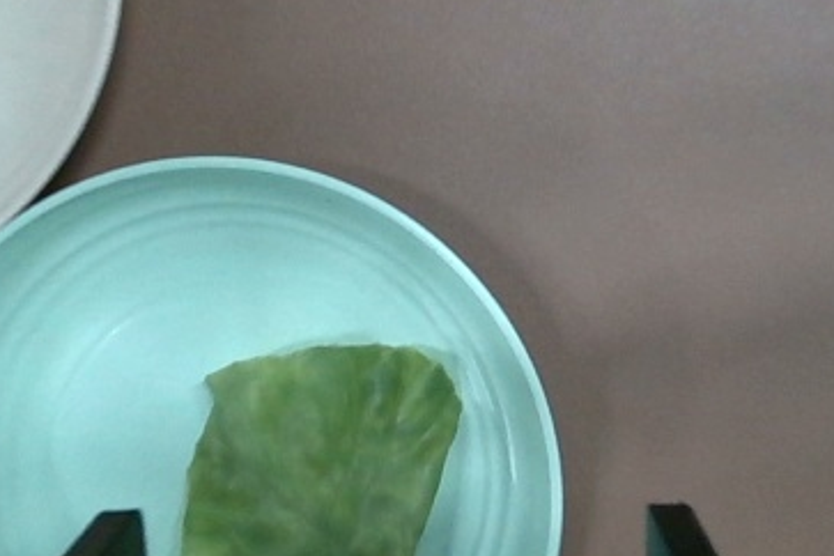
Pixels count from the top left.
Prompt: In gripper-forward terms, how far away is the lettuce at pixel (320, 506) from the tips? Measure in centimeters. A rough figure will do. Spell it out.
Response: Eight centimetres

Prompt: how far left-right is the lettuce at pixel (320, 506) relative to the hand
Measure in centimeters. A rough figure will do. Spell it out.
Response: Three centimetres left

